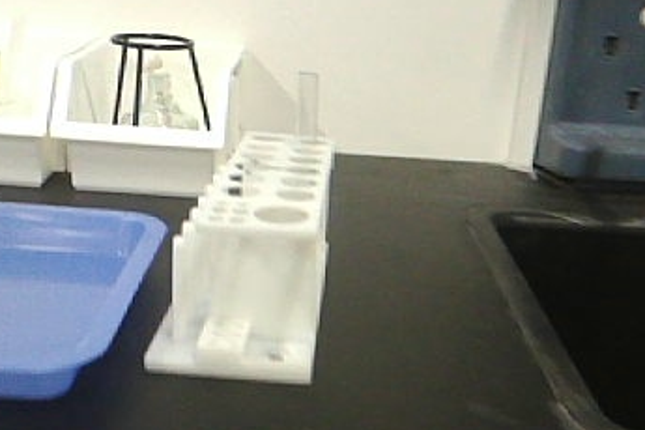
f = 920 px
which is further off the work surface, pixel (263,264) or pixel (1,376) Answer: pixel (263,264)
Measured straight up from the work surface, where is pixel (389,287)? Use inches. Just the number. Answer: 0.0
